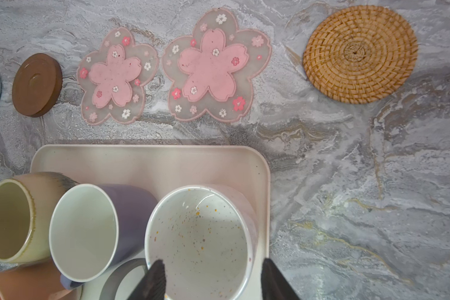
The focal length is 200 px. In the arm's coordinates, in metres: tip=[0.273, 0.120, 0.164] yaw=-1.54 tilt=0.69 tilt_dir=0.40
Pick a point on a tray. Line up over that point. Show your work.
Tray: at (216, 162)
Going straight down, the gripper lands at: (246, 224)
Error right in the picture ≈ -0.034 m
Error up in the picture ≈ 0.070 m
Picture right, in the arm's axes = (cos(yaw), sin(yaw)) = (cos(-1.54), sin(-1.54)) = (0.031, -1.000)
Picture up, in the arm's axes = (-sin(yaw), cos(yaw)) = (1.000, 0.031)
Move = error right * picture right + error up * picture up = -0.034 * (0.031, -1.000) + 0.070 * (1.000, 0.031) = (0.069, 0.036) m
Goal = tip + move = (0.273, 0.120) + (0.069, 0.036) = (0.342, 0.156) m
Length of the move = sqrt(0.069^2 + 0.036^2) = 0.078 m
Lined up already (within 0.02 m)? 0.078 >= 0.02, so no
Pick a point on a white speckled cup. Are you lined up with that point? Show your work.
White speckled cup: at (200, 247)
Going straight down, the gripper lands at: (246, 224)
Error right in the picture ≈ -0.054 m
Error up in the picture ≈ -0.026 m
Picture right, in the arm's axes = (cos(yaw), sin(yaw)) = (cos(-1.54), sin(-1.54)) = (0.031, -1.000)
Picture up, in the arm's axes = (-sin(yaw), cos(yaw)) = (1.000, 0.031)
Move = error right * picture right + error up * picture up = -0.054 * (0.031, -1.000) + (-0.026) * (1.000, 0.031) = (-0.028, 0.053) m
Goal = tip + move = (0.273, 0.120) + (-0.028, 0.053) = (0.245, 0.173) m
Length of the move = sqrt((-0.028)^2 + 0.053^2) = 0.060 m
Lined up (within 0.02 m)? 0.060 >= 0.02, so no
